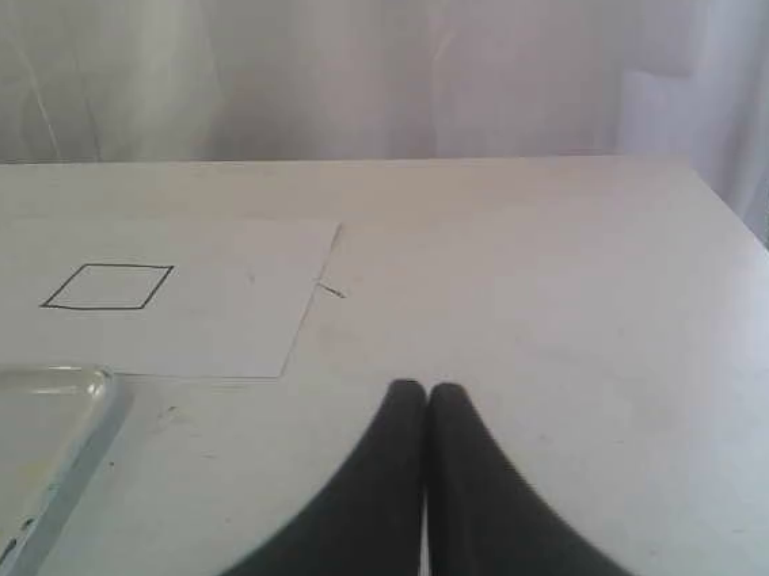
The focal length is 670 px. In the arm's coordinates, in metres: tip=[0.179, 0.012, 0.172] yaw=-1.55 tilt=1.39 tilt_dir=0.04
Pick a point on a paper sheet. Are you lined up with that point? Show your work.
Paper sheet: pixel (162, 297)
Spot straight below the gripper: below the picture
Error right in the picture ≈ -0.214 m
Error up in the picture ≈ 0.335 m
Picture right, in the arm's axes = (cos(yaw), sin(yaw)) = (cos(-1.55), sin(-1.55)) = (0.021, -1.000)
Picture up, in the arm's axes = (-sin(yaw), cos(yaw)) = (1.000, 0.021)
Move = error right × picture right + error up × picture up = -0.214 × (0.021, -1.000) + 0.335 × (1.000, 0.021) = (0.331, 0.221) m
Target = tip + move = (0.179, 0.012) + (0.331, 0.221) = (0.510, 0.233) m
Length of the move = √(0.331² + 0.221²) = 0.398 m
Lined up (within 0.02 m)? 0.398 ≥ 0.02, so no
